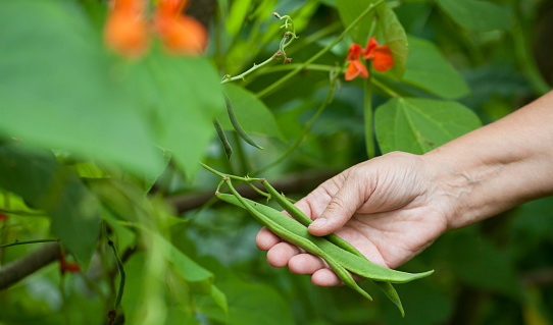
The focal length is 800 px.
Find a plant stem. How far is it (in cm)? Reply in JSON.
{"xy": [303, 131], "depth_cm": 79.9}
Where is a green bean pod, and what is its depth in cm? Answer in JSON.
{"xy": [333, 249], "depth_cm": 67.9}
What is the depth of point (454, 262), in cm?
113.3
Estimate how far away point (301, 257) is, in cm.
70.1
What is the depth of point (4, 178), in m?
0.545
